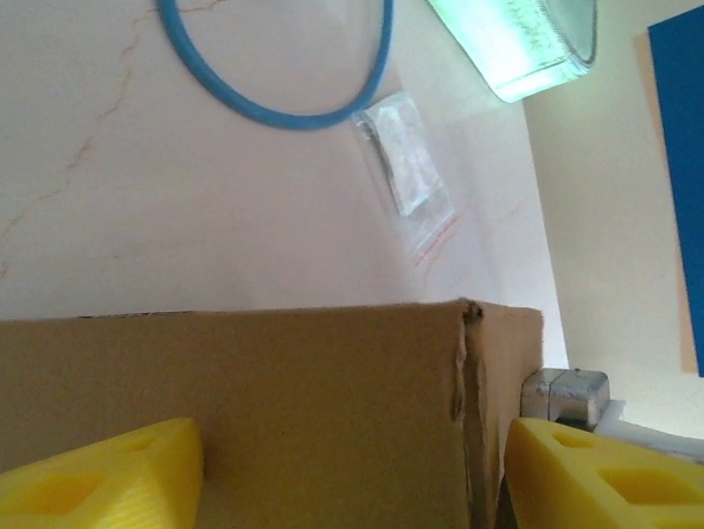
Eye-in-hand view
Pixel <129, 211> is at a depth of 221 mm.
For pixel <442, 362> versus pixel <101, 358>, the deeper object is pixel <101, 358>.
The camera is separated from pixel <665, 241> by 562 mm.
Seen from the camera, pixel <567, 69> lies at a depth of 467 mm.
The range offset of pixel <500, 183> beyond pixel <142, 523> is 437 mm.
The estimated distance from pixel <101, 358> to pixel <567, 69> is 501 mm.
